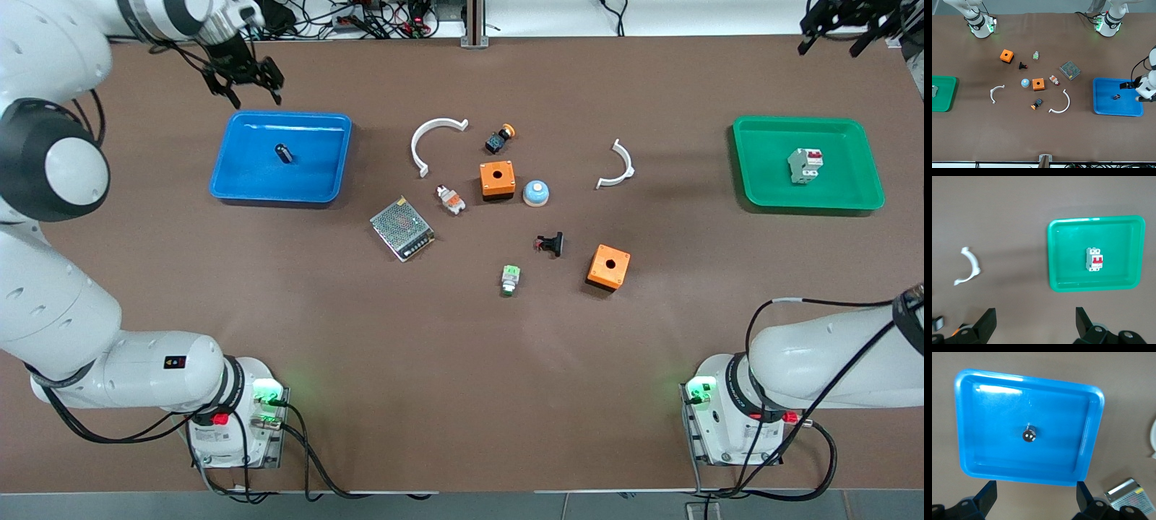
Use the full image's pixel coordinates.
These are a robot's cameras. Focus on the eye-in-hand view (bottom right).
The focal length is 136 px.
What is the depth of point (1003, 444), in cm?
36.0
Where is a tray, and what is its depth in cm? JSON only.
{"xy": [1019, 479], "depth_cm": 36.3}
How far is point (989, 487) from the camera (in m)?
0.134
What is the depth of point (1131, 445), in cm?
37.8
